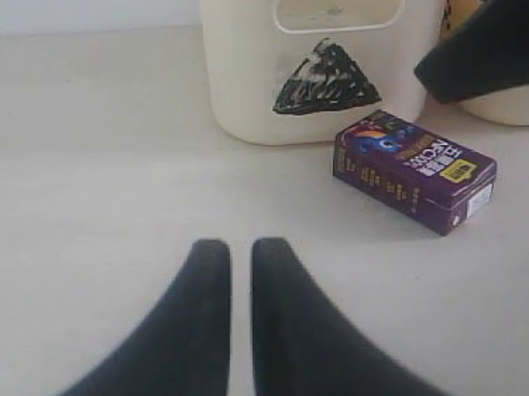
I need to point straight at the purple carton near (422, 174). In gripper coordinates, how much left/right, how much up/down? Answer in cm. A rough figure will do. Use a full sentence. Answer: The in-plane displacement from the gripper axis to the purple carton near (422, 174) amounts to 10 cm right and 9 cm down.
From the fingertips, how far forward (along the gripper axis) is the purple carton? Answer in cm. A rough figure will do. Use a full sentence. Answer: Counting only the direction the gripper points, the purple carton is ahead of the jaw tips by 26 cm.
